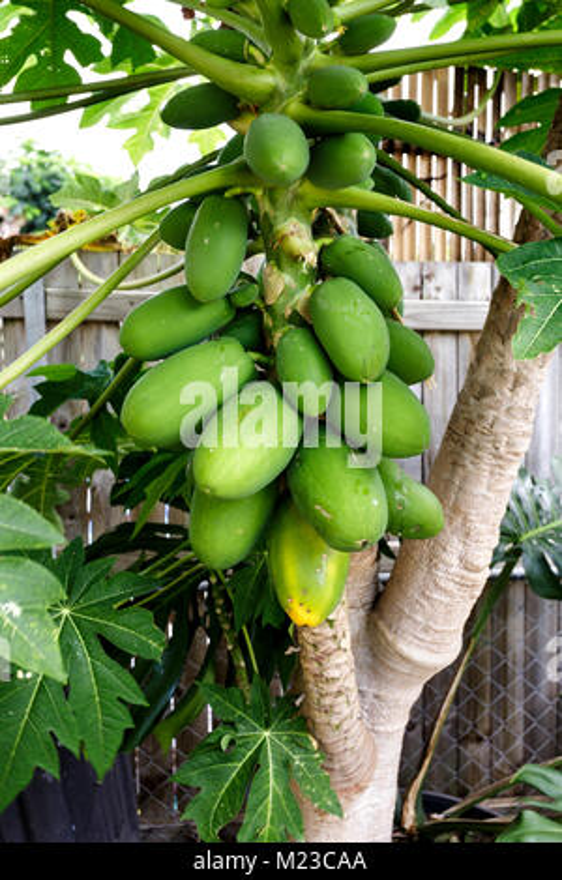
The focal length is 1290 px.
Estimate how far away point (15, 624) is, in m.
1.455
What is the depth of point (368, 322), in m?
1.645
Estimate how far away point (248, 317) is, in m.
1.804
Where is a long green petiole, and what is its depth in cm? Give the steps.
Position in the image: (399, 212)
Edge pixels: (302, 186), (514, 246)
Span in the image = √((514 - 302)² + (246 - 186)²) = 220 px
Physical span ≈ 30.0 cm
Distance = focal length × physical span / span in the image = 1290 × 30.0 / 220 = 175.9 cm
